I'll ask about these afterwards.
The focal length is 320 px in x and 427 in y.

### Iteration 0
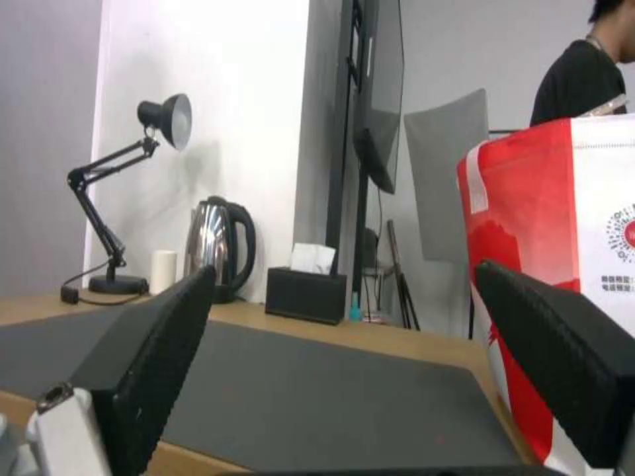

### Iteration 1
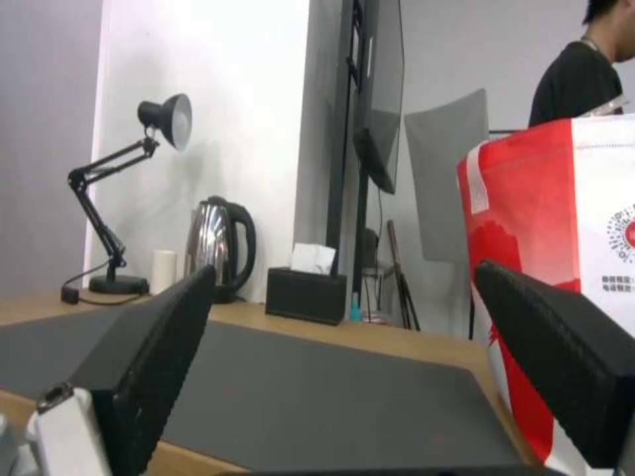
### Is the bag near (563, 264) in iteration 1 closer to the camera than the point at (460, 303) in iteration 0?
Yes

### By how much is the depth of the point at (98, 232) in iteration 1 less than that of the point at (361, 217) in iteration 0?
20.3 inches

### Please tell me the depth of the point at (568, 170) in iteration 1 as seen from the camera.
11.5 inches

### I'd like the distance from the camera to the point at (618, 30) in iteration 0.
37.9 inches

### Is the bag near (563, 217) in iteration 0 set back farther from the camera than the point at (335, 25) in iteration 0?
No

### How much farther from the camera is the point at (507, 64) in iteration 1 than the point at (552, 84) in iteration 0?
67.8 inches

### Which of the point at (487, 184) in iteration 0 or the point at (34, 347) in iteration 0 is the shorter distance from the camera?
The point at (487, 184) in iteration 0

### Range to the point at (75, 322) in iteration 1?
23.1 inches

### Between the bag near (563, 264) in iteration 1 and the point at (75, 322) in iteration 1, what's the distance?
29.0 inches

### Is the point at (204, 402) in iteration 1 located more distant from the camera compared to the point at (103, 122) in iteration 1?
No

